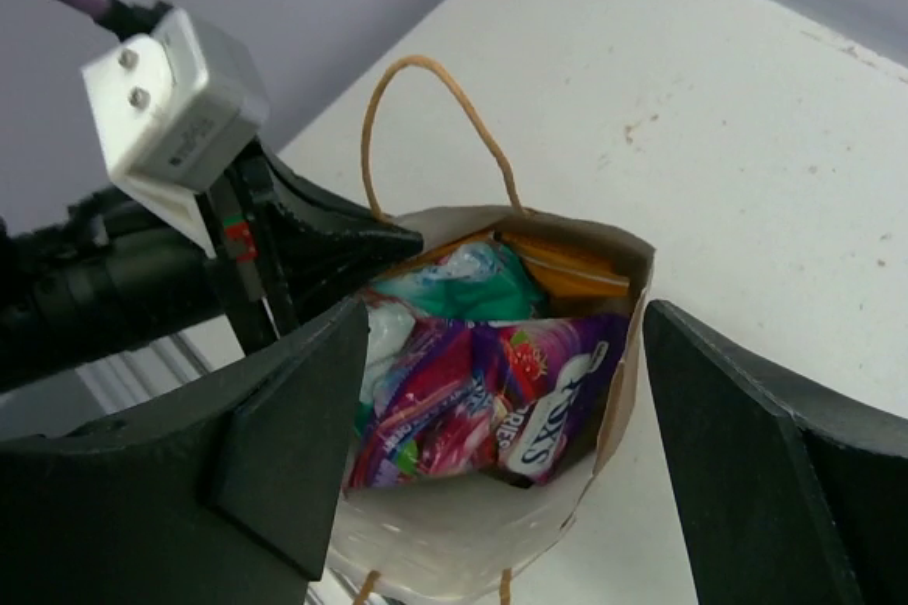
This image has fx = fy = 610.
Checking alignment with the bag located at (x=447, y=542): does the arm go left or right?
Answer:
left
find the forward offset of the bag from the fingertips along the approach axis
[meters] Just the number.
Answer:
0.008
